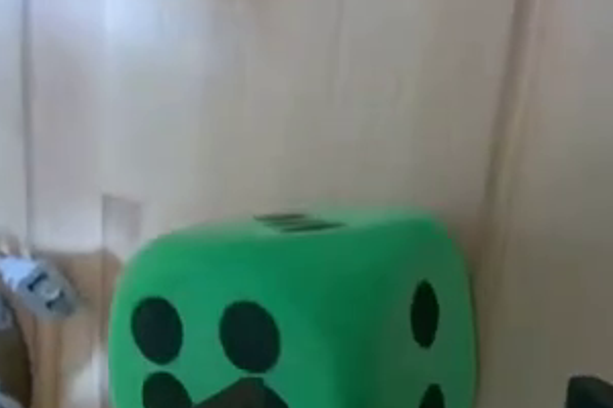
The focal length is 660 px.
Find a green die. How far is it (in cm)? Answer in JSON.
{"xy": [315, 302], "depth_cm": 14.4}
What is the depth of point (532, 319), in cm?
20.0
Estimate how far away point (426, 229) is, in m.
0.183
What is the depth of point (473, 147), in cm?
19.8
